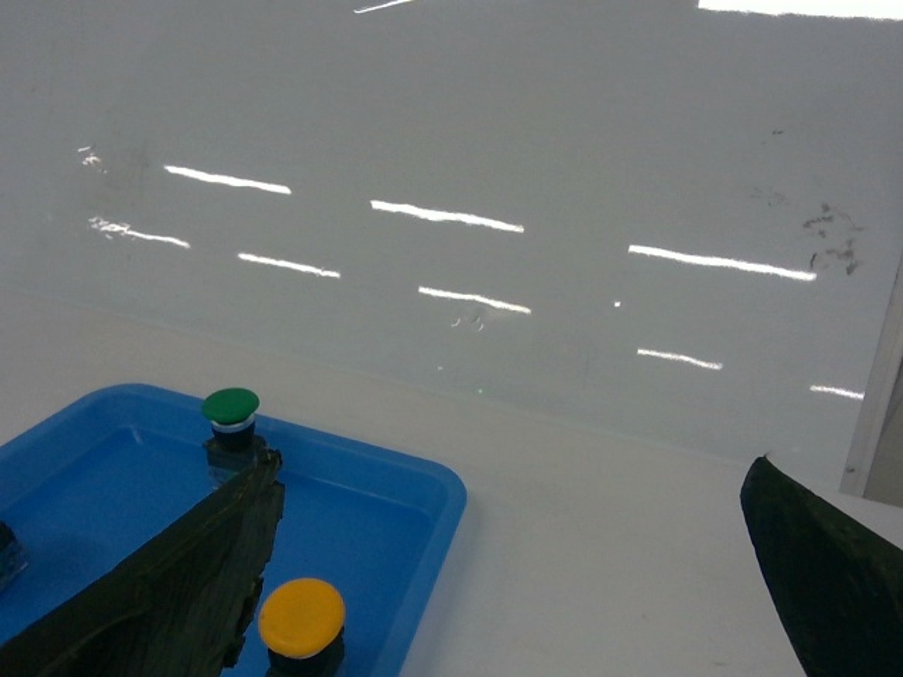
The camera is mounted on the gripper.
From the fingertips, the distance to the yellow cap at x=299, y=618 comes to 7.8 inches.
